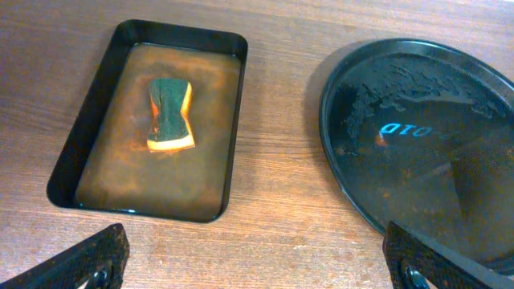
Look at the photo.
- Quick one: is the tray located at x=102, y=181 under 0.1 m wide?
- No.
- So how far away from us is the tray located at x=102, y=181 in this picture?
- 0.307 m.
